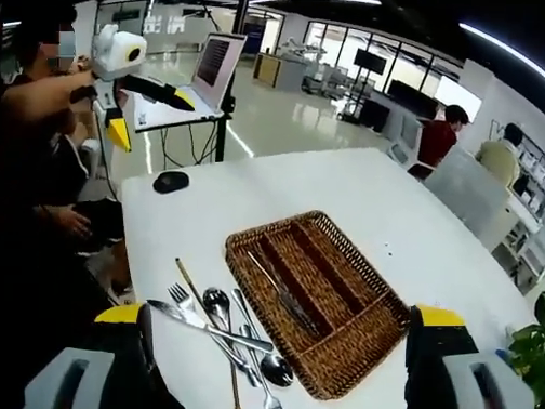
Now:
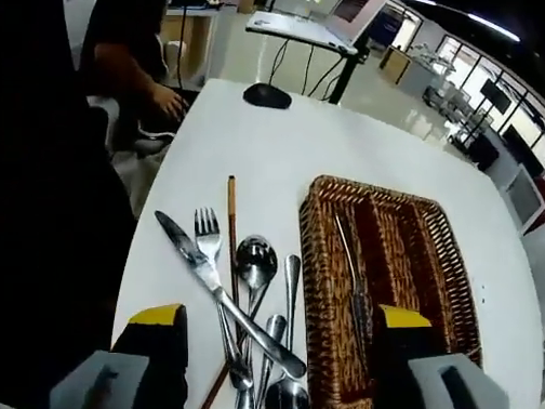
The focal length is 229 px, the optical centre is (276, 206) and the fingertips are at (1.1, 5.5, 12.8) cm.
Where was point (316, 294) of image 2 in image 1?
[256, 304]
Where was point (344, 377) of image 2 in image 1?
[297, 341]
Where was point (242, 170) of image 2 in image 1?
[180, 249]
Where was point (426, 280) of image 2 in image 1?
[325, 266]
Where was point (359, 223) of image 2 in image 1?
[265, 251]
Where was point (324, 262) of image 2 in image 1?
[251, 286]
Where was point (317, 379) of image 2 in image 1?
[281, 347]
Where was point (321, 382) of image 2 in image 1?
[283, 347]
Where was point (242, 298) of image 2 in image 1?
[219, 324]
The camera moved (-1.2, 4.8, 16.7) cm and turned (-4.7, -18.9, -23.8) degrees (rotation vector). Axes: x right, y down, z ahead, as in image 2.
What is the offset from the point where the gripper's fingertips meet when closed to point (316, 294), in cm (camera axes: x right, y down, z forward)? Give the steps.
In image 1: (256, 304)
Lens distortion: too large to triangulate
Depth by eye ≈ 21.1 cm
Right of the camera ≈ 3.9 cm
Down from the camera ≈ 8.7 cm
Offset = (right, down, depth) − fingertips = (3.9, 8.7, 21.1) − (1.1, 5.5, 12.8) = (2.8, 3.2, 8.3) cm
Between the fingers? no
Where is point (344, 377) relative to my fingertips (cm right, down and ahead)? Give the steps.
In image 1: (297, 341)
Lens distortion: too large to triangulate
Depth by eye ≈ 18.2 cm
Right of the camera ≈ 7.0 cm
Down from the camera ≈ 17.8 cm
Offset = (right, down, depth) − fingertips = (7.0, 17.8, 18.2) − (1.1, 5.5, 12.8) = (5.9, 12.3, 5.4) cm
Between the fingers? no
